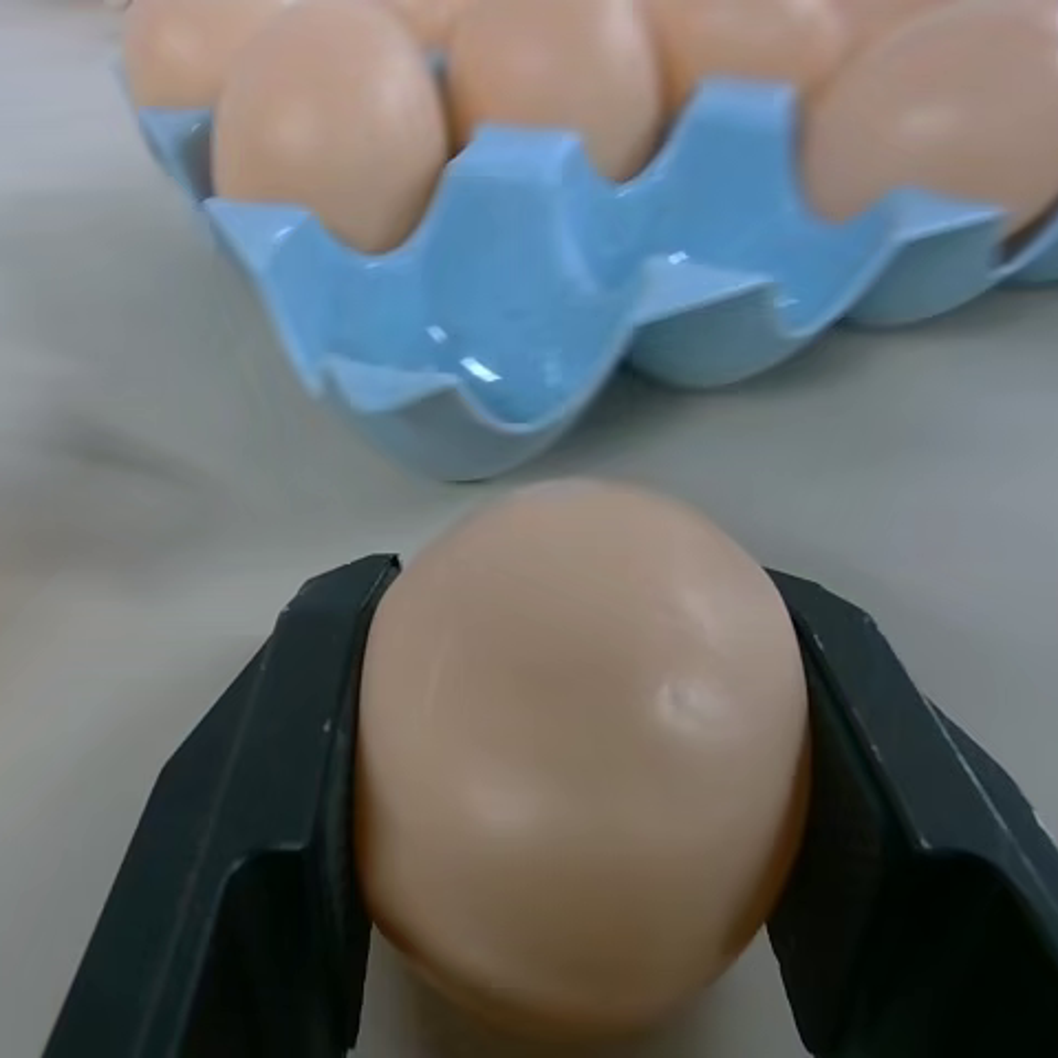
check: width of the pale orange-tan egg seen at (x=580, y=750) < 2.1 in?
yes
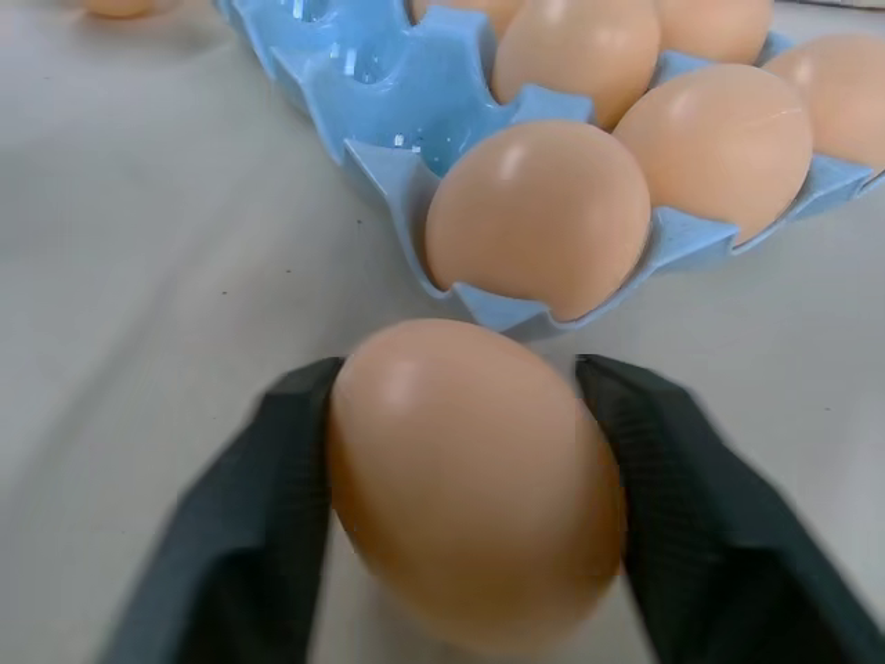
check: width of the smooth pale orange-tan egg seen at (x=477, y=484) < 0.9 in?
no
